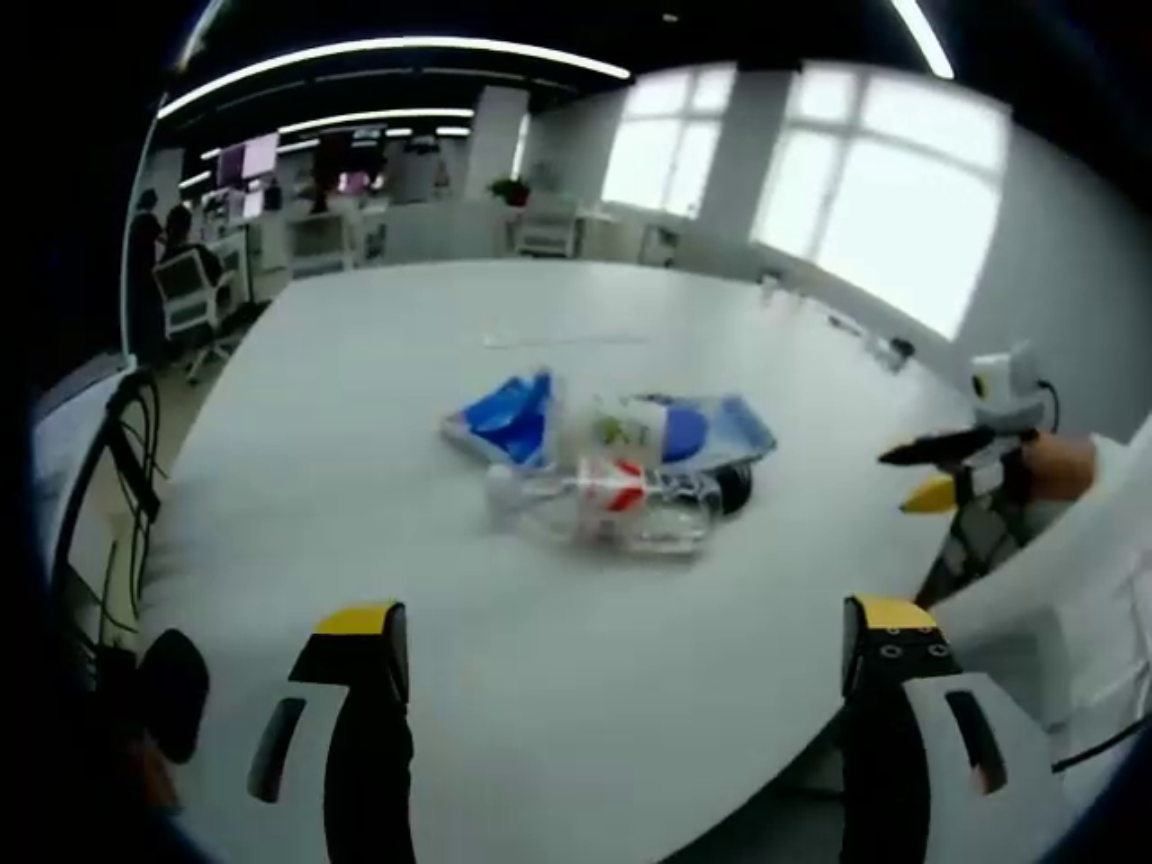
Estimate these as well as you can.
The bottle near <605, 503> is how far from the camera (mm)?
261 mm or so.

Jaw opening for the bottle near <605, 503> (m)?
The bottle near <605, 503>: about 0.061 m.

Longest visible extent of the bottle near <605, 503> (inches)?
Probably 6.9 in.

